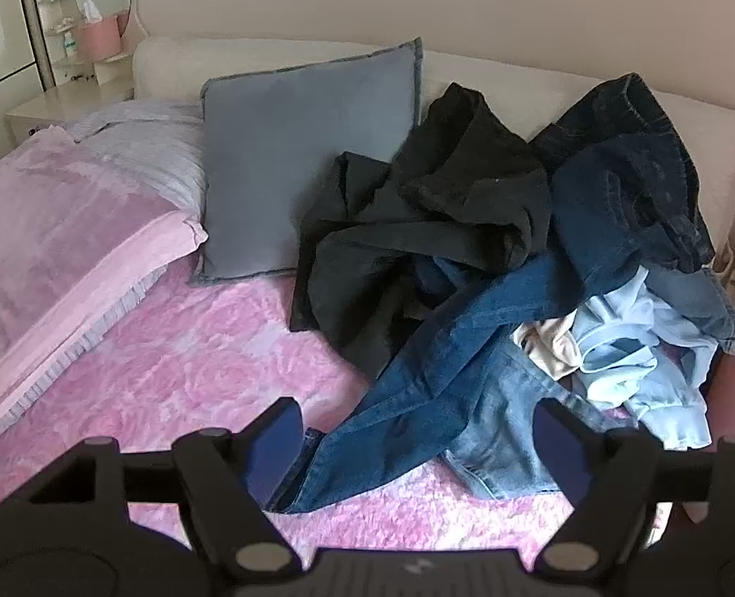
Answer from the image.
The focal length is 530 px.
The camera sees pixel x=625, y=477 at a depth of 7.8 cm.
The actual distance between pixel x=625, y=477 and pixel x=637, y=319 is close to 60.5 cm.
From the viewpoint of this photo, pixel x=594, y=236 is 60.4 cm away.
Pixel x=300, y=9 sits 111.1 cm from the camera.
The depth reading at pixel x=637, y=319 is 60.5 cm.
